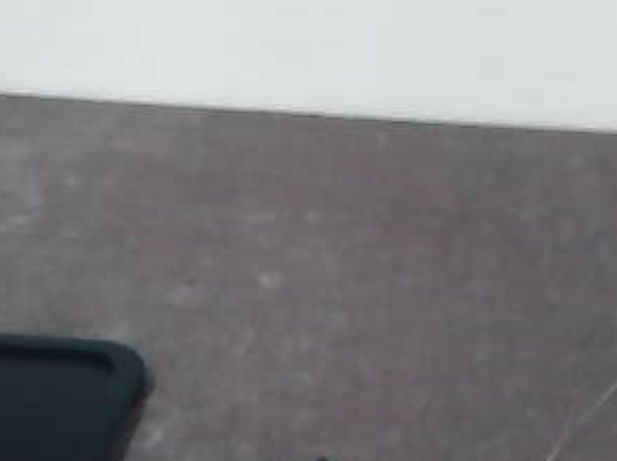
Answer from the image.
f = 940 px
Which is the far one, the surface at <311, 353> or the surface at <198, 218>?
surface at <198, 218>

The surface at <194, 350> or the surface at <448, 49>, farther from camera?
surface at <448, 49>

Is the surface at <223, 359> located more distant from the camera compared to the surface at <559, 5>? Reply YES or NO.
NO

